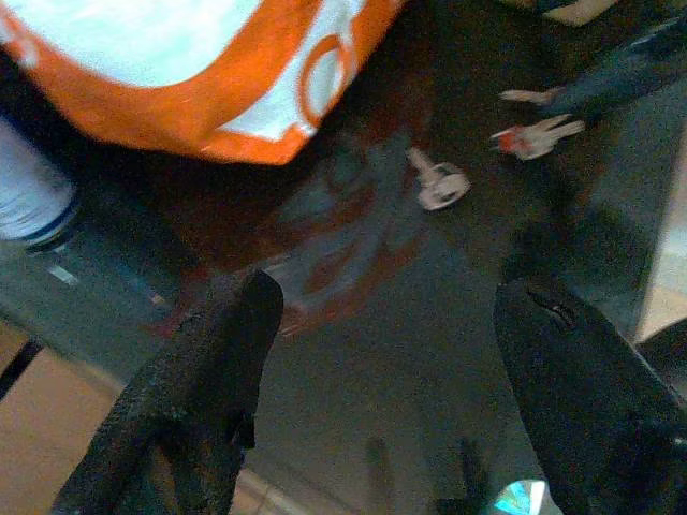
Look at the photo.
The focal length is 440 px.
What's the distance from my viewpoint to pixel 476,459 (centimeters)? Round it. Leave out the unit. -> 19
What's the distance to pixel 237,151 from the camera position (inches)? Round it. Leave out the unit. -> 10
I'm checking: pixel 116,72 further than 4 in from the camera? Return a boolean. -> true
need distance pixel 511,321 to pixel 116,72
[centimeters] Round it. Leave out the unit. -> 21
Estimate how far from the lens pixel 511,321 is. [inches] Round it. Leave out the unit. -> 4
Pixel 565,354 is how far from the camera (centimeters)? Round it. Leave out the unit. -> 7
